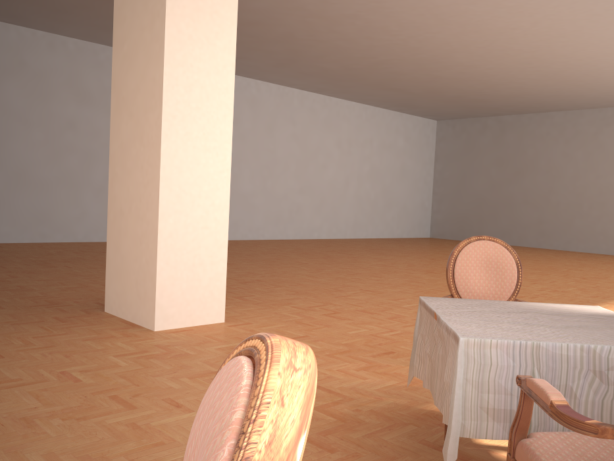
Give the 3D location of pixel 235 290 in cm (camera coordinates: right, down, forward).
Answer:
(-81, 69, 667)

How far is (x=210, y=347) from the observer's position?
412 cm

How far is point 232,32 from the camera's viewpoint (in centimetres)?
482

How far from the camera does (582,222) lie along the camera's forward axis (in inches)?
645

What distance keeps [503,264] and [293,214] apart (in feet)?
42.1

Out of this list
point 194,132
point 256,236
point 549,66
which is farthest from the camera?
point 256,236

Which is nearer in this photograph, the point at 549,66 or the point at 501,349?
the point at 501,349

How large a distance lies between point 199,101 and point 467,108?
14.0 metres

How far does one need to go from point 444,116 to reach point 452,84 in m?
5.14

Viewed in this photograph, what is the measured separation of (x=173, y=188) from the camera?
4.54 meters

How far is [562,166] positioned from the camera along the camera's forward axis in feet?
55.1

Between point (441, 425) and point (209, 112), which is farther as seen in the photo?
point (209, 112)

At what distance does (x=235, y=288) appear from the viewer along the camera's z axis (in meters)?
6.86

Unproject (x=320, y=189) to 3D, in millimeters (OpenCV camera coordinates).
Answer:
(369, -1152, 16346)

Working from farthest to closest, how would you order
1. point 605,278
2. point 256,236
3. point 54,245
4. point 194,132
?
point 256,236, point 54,245, point 605,278, point 194,132

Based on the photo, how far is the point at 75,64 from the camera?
11.5 m

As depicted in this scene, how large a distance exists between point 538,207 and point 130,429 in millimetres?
16645

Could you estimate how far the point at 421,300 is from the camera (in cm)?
246

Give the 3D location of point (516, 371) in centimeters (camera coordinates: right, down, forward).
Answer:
(63, 42, 176)

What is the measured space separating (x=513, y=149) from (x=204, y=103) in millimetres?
15093

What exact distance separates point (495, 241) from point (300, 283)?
464 cm

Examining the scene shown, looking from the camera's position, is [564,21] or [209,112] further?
[564,21]

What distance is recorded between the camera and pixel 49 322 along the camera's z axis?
465 cm
